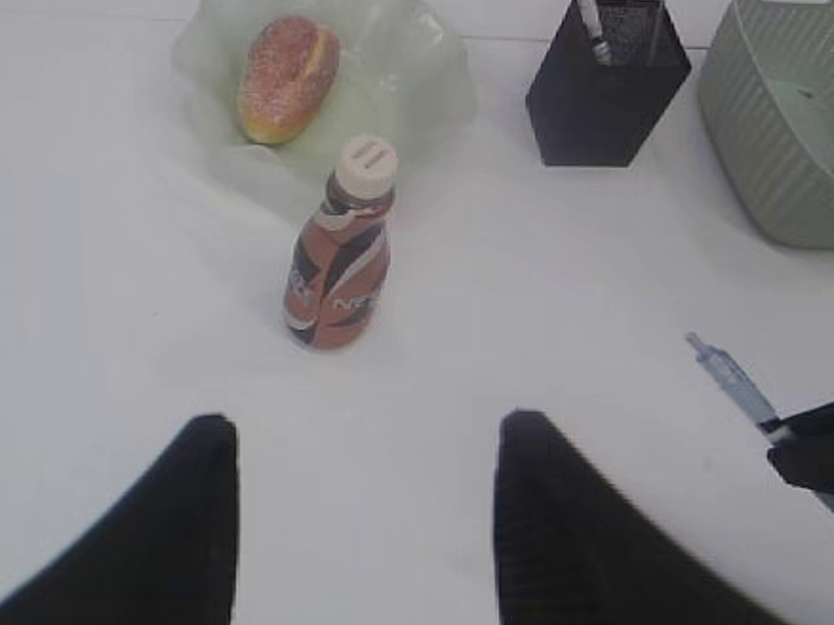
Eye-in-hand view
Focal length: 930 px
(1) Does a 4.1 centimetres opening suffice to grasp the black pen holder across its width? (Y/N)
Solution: N
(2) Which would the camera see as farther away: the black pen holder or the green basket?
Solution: the green basket
